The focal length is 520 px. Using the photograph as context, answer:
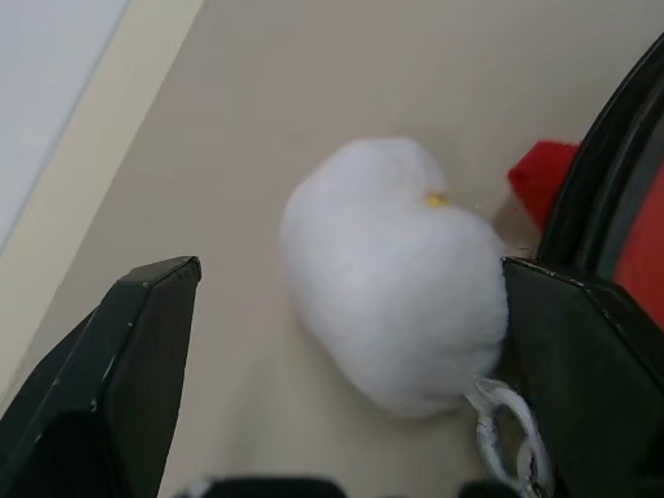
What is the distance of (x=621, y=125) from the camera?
0.111 meters

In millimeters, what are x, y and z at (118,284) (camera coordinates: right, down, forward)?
(-33, 5, 77)

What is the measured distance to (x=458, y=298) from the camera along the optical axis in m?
0.104

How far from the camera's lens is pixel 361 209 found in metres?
0.115

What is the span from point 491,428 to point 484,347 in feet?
0.051

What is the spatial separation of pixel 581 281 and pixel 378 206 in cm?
4.7

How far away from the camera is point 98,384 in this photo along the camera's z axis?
0.060 metres

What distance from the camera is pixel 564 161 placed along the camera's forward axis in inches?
4.62

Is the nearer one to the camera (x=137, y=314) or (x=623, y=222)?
(x=137, y=314)

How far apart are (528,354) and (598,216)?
35mm

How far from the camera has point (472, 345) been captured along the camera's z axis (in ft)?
0.346

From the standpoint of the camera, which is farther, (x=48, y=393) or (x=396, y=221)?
(x=396, y=221)

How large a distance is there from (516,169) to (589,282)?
0.048m

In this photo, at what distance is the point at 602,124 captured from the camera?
0.369ft

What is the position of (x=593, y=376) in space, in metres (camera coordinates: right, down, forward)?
(0.037, 0.018, 0.074)

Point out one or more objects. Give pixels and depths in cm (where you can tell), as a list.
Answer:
- white fluffy pompom [394, 308]: 10.5 cm
- small white pull ring [504, 438]

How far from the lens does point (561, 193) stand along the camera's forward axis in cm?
11.1
